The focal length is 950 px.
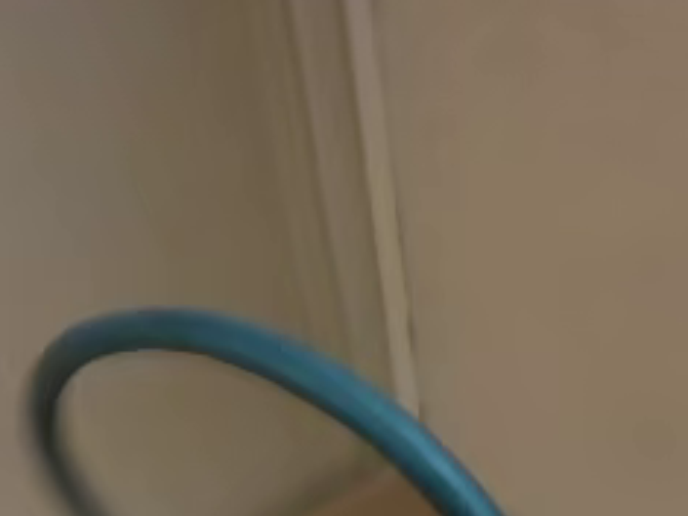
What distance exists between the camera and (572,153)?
0.455 metres

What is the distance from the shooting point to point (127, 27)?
51.3 centimetres

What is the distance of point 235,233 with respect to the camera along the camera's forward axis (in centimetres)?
59.9

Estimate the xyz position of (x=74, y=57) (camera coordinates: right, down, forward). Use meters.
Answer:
(-0.126, -0.097, 0.506)

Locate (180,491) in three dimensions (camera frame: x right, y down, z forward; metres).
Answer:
(-0.104, 0.155, 0.659)

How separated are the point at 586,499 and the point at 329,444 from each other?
0.729 ft

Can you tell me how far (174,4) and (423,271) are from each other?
221mm

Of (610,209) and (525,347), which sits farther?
(525,347)

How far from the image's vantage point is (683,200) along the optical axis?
400mm

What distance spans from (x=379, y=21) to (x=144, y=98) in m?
0.134

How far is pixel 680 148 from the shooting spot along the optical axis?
1.281 ft

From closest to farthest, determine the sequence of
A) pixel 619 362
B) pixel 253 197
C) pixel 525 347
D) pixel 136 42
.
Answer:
pixel 619 362, pixel 136 42, pixel 525 347, pixel 253 197

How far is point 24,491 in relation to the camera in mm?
593

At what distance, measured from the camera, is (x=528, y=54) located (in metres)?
0.455

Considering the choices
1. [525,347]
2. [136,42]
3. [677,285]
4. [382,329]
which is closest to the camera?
[677,285]

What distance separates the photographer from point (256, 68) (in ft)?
1.842

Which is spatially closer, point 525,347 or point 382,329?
point 525,347

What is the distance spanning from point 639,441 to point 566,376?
0.059m

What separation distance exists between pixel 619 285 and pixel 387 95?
0.195 meters

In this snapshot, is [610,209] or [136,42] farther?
[136,42]

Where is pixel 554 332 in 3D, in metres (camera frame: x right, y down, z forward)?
(0.119, 0.042, 0.524)

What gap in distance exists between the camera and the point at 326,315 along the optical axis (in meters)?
0.665
